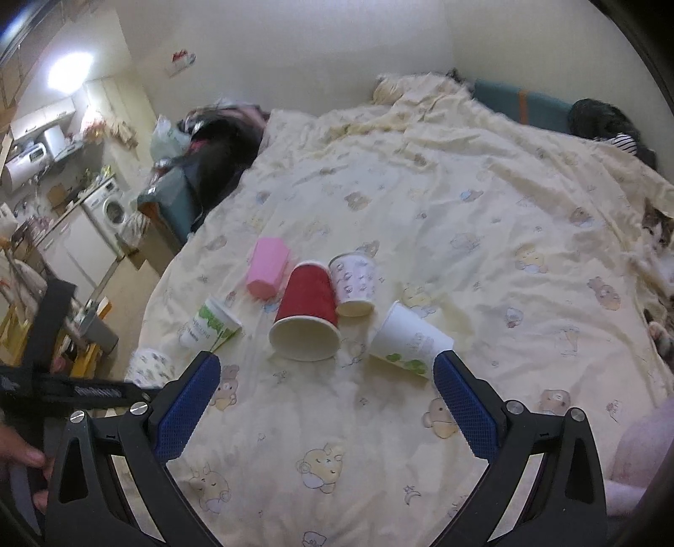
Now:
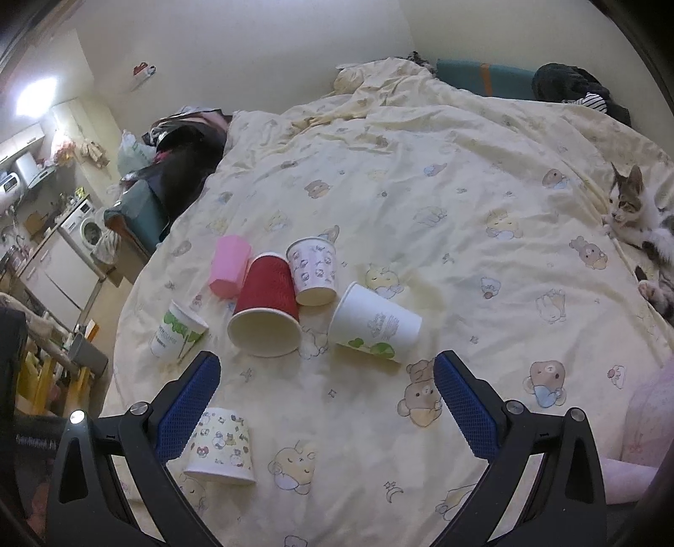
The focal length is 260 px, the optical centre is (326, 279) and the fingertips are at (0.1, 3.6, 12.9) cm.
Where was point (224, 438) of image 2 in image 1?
[252, 436]
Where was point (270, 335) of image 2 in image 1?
[309, 341]
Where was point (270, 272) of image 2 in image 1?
[314, 281]
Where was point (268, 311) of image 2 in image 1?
[314, 320]
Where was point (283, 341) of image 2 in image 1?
[321, 348]
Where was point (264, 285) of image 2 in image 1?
[309, 294]
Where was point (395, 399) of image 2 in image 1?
[421, 411]
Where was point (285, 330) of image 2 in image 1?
[326, 338]
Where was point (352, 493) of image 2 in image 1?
[374, 495]
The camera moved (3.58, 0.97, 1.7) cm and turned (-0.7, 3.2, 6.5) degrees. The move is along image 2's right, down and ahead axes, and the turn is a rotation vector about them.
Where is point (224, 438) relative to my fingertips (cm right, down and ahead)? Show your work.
In image 1: (252, 436)
Lens distortion: too large to triangulate
Depth by eye ≈ 20.3 cm
Right of the camera ≈ -9.8 cm
Down from the camera ≈ 15.4 cm
Offset = (right, down, depth) - fingertips = (-9.8, 15.4, 20.3) - (0.1, 3.6, 12.9) = (-9.9, 11.8, 7.4) cm
Would the fingertips close on that exact spot? no
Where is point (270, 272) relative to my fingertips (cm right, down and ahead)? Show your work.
In image 1: (314, 281)
Lens distortion: small
Without the rotation = (314, 281) rotated by (0.7, -3.2, -6.5) degrees = (300, 280)
Disparity in x = 300 - 270 = 30 px
Pixels from centre = 300 - 326 = -26 px
Depth = (focal length · move right - pixels from centre · move ahead) / disparity = (260 · 3.58 - (-26) · 1.7) / 30 = (930.8 - (-44.2)) / 30 = 975 / 30 = 32.5 cm
Right of the camera = (x - centre x) · depth / focal length = (270 - 326) · 32.5 / 260 = -7.0 cm
Down from the camera = (y - centre y) · depth / focal length = (272 - 279) · 32.5 / 260 = -0.9 cm
Offset = (right, down, depth) - fingertips = (-7.0, -0.9, 32.5) - (0.1, 3.6, 12.9) = (-7.1, -4.5, 19.6) cm
Would the fingertips close on that exact spot? no
